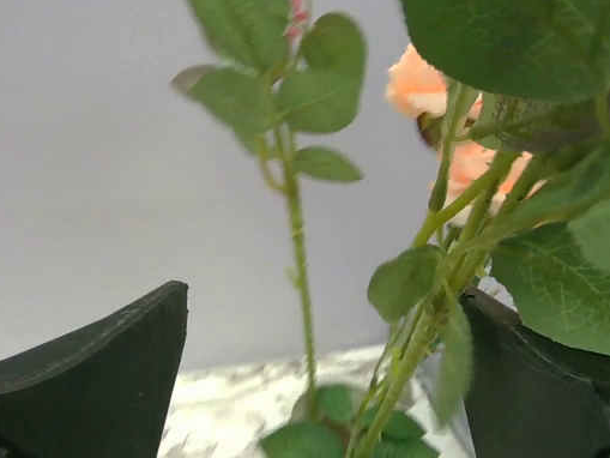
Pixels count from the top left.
Give me the range from the camera to the flowers seen at (523, 11). Tell me briefly.
Answer:
The camera is 0.074 meters from the flowers seen at (523, 11).
Give me the range from the camera to the point at (299, 157). Tell me briefly.
Answer:
The camera is 0.215 meters from the point at (299, 157).
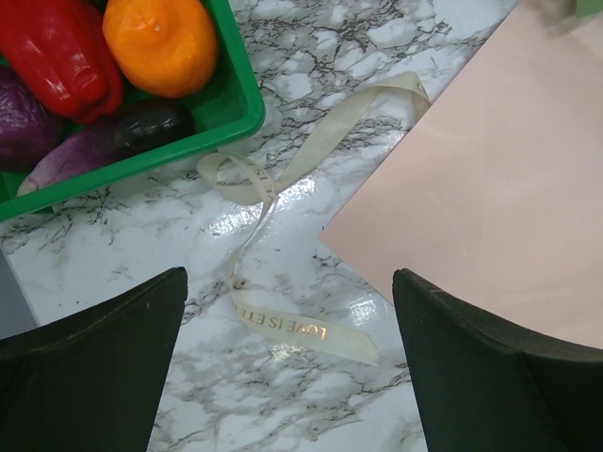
Give me the range from the camera to the point at (183, 383). Tell me briefly.
Answer:
The camera is 0.324 meters from the point at (183, 383).
Give me the range from the camera to the ribbon seen at (291, 329). Tell me briefly.
Answer:
The camera is 0.316 meters from the ribbon seen at (291, 329).
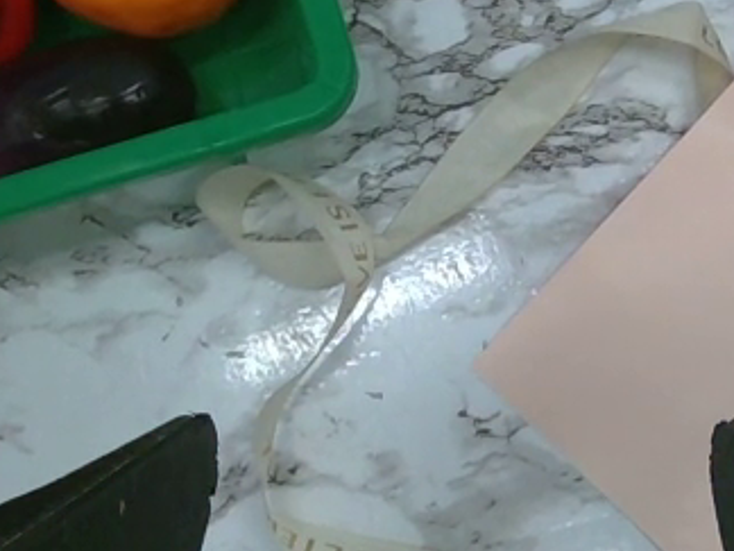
Give me the range from the camera to the point at (334, 89). Tell me briefly.
Answer:
The camera is 0.276 meters from the point at (334, 89).
Give me the range from the camera to the point at (91, 180). Tell me briefly.
Answer:
The camera is 0.285 meters from the point at (91, 180).
